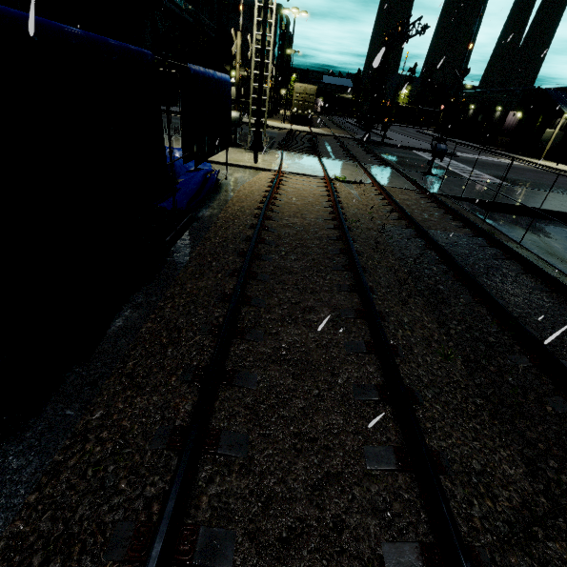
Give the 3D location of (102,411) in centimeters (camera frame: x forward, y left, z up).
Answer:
(304, 178, -126)

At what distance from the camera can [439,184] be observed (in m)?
15.4

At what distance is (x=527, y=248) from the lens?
873 centimetres

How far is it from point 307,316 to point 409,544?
9.23ft

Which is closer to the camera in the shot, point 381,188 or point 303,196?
point 303,196

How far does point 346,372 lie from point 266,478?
1571mm

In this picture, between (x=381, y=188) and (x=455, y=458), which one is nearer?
(x=455, y=458)

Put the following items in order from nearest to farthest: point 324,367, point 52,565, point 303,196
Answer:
point 52,565 < point 324,367 < point 303,196

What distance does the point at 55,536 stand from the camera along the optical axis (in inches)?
85.6

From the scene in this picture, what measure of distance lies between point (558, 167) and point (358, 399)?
4545 centimetres

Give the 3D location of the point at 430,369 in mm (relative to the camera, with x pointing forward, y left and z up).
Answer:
(3969, -1939, -1130)

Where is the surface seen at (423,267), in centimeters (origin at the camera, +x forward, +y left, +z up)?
(673, -313, 36)

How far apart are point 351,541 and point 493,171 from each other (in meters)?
30.8

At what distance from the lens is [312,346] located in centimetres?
405

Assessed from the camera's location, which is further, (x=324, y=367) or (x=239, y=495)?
(x=324, y=367)

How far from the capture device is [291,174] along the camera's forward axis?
519 inches

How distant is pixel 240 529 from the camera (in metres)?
2.27

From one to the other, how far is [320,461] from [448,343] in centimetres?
296

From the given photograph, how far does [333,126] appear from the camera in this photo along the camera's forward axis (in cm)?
4270

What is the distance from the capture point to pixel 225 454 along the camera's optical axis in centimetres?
269

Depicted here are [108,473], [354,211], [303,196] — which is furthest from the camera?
[303,196]

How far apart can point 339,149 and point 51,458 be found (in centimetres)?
2485

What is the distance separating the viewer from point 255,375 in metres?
3.51
